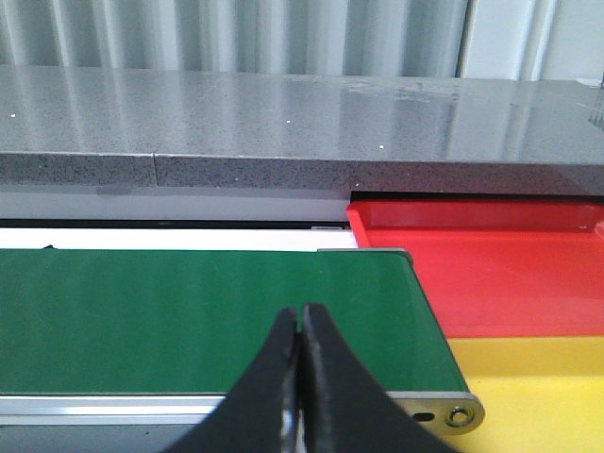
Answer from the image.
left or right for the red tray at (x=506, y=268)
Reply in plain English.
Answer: For the red tray at (x=506, y=268), it's right.
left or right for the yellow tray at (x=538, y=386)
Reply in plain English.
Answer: For the yellow tray at (x=538, y=386), it's right.
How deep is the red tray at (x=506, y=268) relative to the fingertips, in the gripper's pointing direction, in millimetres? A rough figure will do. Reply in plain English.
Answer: 341mm or so.
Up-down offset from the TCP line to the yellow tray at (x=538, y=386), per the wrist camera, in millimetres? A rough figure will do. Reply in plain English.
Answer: Roughly 165mm down.
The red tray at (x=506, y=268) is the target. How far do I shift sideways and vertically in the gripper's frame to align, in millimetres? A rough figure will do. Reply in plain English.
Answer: The gripper should go 210mm right and 152mm down.
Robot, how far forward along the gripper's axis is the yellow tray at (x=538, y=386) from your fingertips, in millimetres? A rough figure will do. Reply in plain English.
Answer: Around 179mm forward.
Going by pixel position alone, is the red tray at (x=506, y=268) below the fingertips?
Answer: No.
